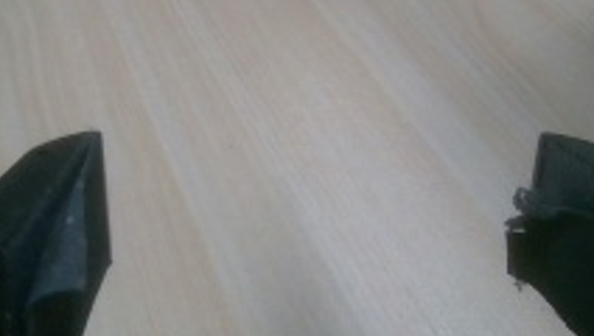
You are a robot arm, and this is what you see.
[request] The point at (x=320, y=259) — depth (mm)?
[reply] 181 mm
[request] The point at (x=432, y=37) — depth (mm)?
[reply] 237 mm
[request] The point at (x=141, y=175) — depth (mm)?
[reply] 199 mm
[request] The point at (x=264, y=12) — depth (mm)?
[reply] 248 mm
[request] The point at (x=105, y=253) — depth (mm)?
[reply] 97 mm
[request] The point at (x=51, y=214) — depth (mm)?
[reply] 76 mm
